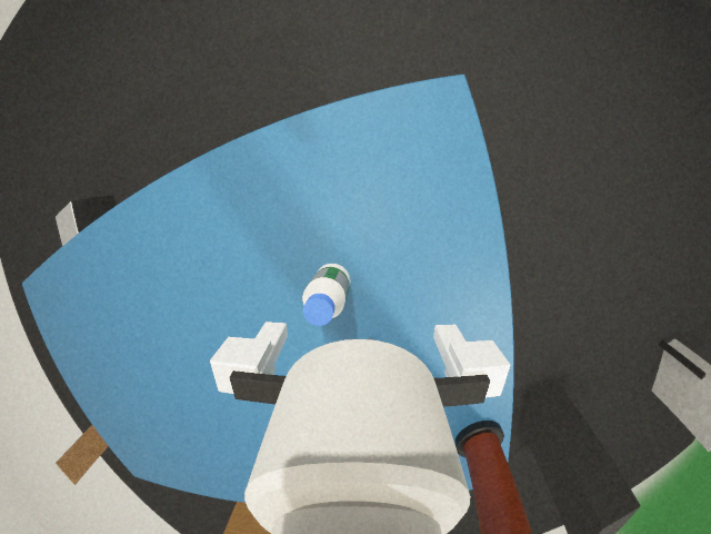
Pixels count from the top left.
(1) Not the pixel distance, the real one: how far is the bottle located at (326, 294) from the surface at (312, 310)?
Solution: Roughly 2.2 cm.
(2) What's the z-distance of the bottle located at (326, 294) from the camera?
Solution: Roughly 28.8 cm.
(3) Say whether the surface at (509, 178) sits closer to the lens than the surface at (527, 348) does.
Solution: Yes.
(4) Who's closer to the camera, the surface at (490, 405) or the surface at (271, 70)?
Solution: The surface at (490, 405).
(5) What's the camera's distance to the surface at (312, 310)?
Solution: Roughly 27.9 cm.
